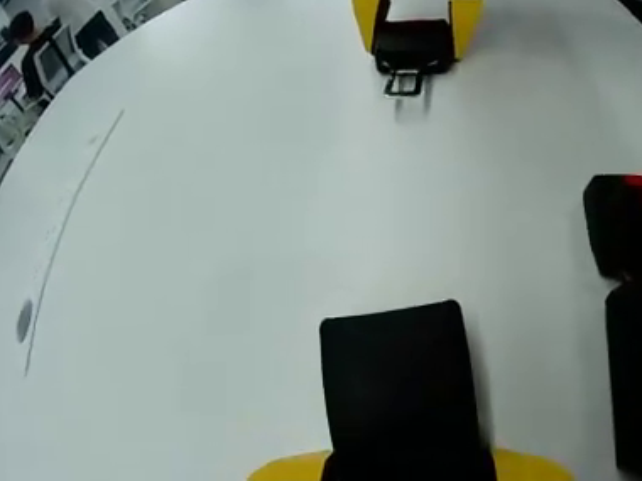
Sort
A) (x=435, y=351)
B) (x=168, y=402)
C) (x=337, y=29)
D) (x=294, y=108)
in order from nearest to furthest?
(x=435, y=351)
(x=168, y=402)
(x=294, y=108)
(x=337, y=29)

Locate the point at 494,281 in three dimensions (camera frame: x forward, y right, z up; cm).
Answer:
(14.1, 7.4, -1.7)

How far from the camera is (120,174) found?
28.9cm

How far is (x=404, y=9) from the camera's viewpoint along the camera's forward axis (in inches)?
11.04

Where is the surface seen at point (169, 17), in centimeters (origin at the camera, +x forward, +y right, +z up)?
(55.1, -31.6, 42.5)

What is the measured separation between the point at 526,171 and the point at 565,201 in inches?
1.03

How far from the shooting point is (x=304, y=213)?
191mm

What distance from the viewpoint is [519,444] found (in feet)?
0.35

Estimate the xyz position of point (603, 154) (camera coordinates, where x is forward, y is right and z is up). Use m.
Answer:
(0.150, 0.153, 0.054)

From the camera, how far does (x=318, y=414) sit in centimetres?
13.9

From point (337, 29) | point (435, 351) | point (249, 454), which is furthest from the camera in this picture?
point (337, 29)

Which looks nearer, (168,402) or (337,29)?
(168,402)

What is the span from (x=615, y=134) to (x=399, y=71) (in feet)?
0.47

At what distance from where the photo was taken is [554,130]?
0.550 ft

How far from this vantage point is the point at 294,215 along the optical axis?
0.19 metres

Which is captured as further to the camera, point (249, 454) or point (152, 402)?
point (152, 402)

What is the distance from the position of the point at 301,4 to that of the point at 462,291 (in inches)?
14.67

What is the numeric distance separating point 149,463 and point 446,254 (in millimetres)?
194

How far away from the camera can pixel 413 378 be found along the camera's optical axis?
0.10 metres

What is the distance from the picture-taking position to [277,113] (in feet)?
0.80

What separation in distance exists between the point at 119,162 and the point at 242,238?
20.0 cm

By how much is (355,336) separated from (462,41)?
0.656 feet

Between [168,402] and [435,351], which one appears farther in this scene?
[168,402]
